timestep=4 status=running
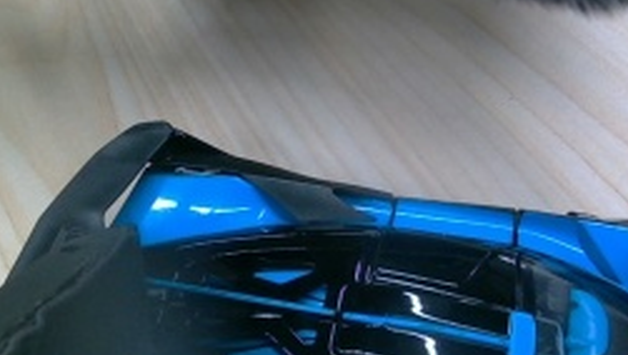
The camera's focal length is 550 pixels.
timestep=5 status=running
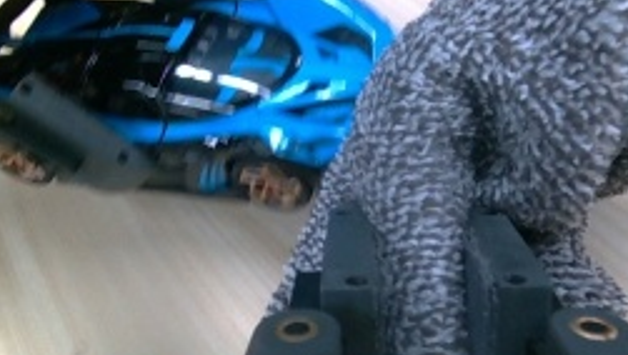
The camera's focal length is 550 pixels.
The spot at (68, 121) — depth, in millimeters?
Roughly 141 millimeters.
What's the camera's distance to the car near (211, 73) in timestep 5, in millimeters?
Roughly 155 millimeters.
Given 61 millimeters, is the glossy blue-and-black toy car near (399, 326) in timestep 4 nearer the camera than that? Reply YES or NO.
NO.
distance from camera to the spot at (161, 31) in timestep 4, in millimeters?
Roughly 186 millimeters.
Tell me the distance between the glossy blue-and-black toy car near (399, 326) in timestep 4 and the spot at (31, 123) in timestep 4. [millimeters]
Roughly 136 millimeters.
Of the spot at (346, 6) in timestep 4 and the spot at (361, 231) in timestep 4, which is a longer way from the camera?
The spot at (346, 6) in timestep 4.
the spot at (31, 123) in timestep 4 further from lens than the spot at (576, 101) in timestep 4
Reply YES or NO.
YES.
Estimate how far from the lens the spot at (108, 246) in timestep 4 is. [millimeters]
Roughly 77 millimeters.
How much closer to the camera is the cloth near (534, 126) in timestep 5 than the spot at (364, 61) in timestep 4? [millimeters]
84 millimeters.
